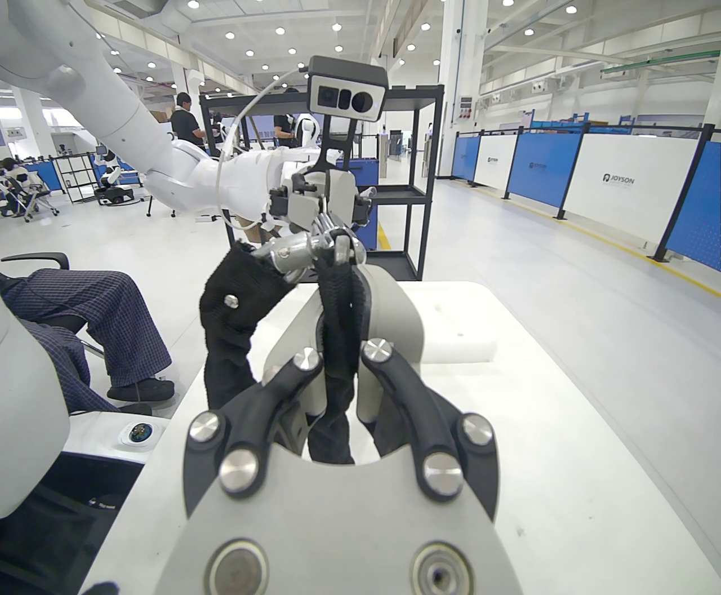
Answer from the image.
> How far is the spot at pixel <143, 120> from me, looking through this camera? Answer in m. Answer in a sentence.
From the lens, the spot at pixel <143, 120> is about 0.39 metres away.
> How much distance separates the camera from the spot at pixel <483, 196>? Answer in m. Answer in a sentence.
Measured from the camera, the spot at pixel <483, 196> is 4.49 metres away.
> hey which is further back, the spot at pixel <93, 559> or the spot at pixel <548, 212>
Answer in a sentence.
Of the spot at pixel <93, 559> and the spot at pixel <548, 212>, the one farther from the camera is the spot at pixel <548, 212>.
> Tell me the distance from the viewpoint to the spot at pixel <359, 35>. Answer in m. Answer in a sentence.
From the viewpoint of this photo, the spot at pixel <359, 35> is 5.16 metres away.
